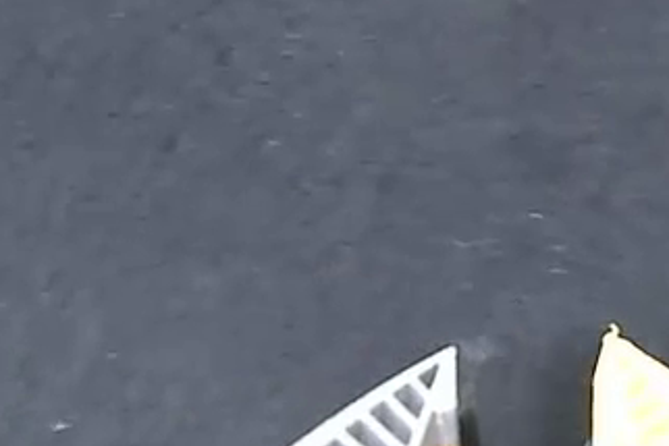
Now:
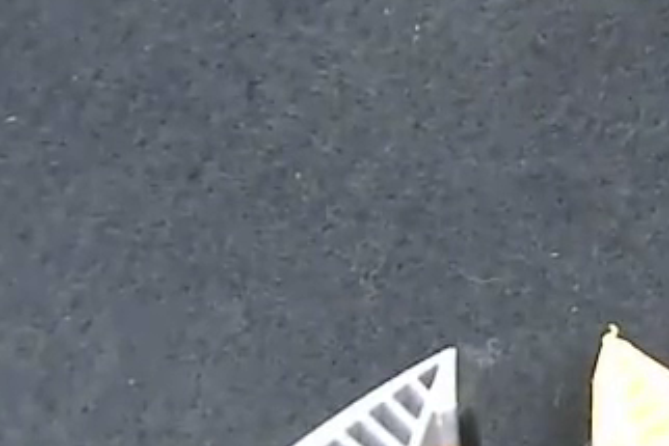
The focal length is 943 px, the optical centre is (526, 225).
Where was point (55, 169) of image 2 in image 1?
[26, 142]
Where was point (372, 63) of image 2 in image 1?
[345, 25]
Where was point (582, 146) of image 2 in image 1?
[562, 105]
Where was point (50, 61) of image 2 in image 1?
[17, 32]
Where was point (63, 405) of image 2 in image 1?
[44, 381]
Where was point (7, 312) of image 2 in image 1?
out of view
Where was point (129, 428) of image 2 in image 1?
[112, 402]
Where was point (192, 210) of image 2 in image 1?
[166, 181]
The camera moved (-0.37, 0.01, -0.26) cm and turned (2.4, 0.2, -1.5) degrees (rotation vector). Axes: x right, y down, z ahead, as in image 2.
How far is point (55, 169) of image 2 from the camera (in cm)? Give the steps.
Same point in image 1: (26, 142)
Lens distortion: small
Corrected for the turn = (26, 142) rotated by (-2.4, -0.2, 1.5) degrees = (25, 168)
Shift in x = 25 − 55 = -30 px
Pixels from centre = 25 − 526 = -501 px
Depth = (focal length × move right − pixels from centre × move ahead) ÷ shift = (943 × (-0.37) − (-501) × (-0.26)) ÷ (-30) = (-348.91 − 130.26) ÷ (-30) = -479.17 ÷ (-30) = 16.0 cm
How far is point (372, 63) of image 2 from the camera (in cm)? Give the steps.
Same point in image 1: (345, 25)
Lens distortion: small
Corrected for the turn = (345, 25) rotated by (-2.4, -0.2, 1.5) degrees = (348, 61)
Shift in x = 348 − 372 = -24 px
Pixels from centre = 348 − 526 = -178 px
Depth = (focal length × move right − pixels from centre × move ahead) ÷ shift = (943 × (-0.37) − (-178) × (-0.26)) ÷ (-24) = (-348.91 − 46.28) ÷ (-24) = -395.19 ÷ (-24) = 16.5 cm
